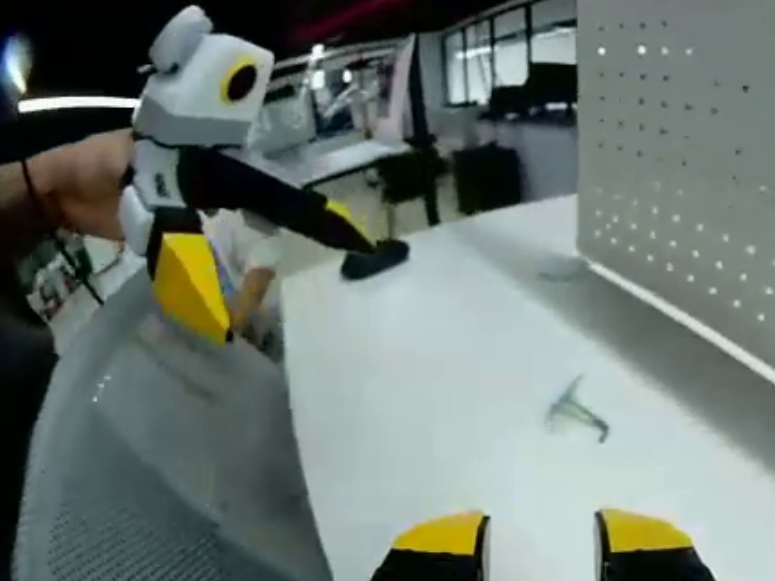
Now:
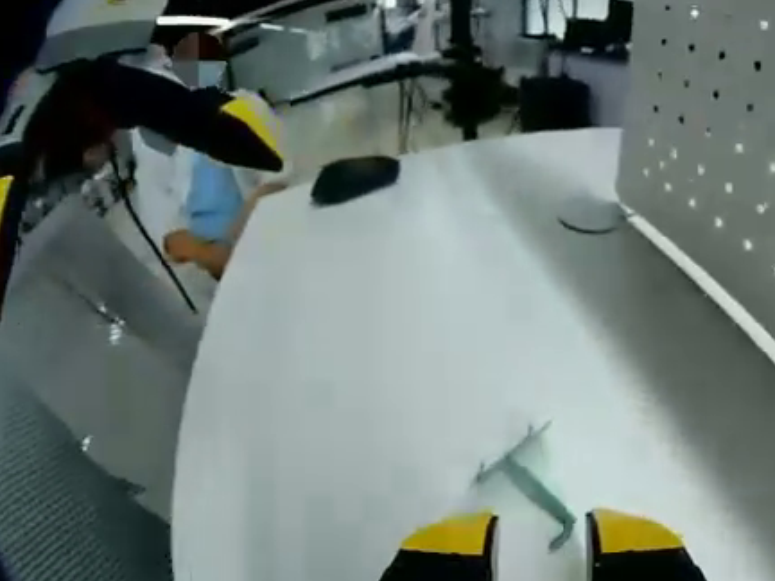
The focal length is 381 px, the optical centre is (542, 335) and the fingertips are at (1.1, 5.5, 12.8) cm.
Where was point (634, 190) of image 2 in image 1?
[592, 244]
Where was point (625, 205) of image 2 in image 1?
[586, 257]
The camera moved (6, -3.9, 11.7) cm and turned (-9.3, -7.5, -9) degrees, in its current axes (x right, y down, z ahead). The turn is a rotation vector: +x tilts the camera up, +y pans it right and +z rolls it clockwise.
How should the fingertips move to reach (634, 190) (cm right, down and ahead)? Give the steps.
In image 1: (592, 244)
Lens distortion: too large to triangulate
Depth ≈ 27.9 cm
Right of the camera ≈ 7.3 cm
Down from the camera ≈ -11.5 cm
Offset = (right, down, depth) − fingertips = (7.3, -11.5, 27.9) − (1.1, 5.5, 12.8) = (6.2, -17.0, 15.1) cm
Between the fingers? no
